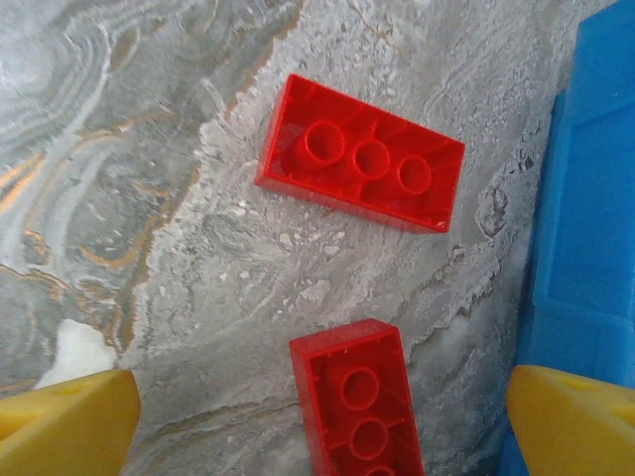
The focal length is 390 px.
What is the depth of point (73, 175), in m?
0.11
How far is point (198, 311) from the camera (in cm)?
12.4
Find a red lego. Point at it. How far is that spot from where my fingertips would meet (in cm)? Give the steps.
Where the fingertips would meet: at (323, 385), depth ≈ 9.3 cm
Red lego: at (338, 153), depth ≈ 11.8 cm
Forward = object depth − fingertip depth = 11.8 − 9.3 = 2.5 cm
Right of the fingertips ≈ 0.5 cm
Down from the fingertips ≈ -6.1 cm
Total distance = √(forward² + right² + down²) = √(2.5² + 0.5² + (-6.1)²) = 6.6 cm
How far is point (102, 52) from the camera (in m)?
0.12
